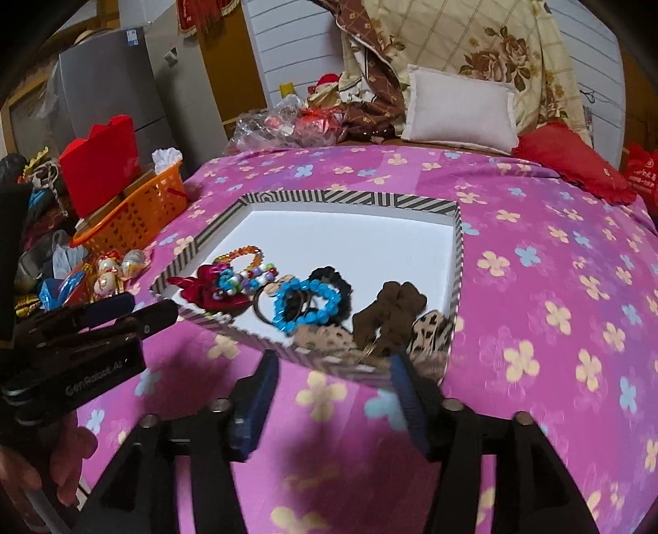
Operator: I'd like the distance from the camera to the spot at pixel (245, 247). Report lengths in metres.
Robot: 0.32 m.
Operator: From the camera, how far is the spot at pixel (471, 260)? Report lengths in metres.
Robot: 0.25 m.
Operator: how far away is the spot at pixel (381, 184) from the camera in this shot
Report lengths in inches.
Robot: 15 in.
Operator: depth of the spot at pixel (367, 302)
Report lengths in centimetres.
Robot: 23 cm.
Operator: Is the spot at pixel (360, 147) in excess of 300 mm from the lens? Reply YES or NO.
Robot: YES.
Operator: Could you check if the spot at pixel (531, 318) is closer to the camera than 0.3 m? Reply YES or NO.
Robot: YES.
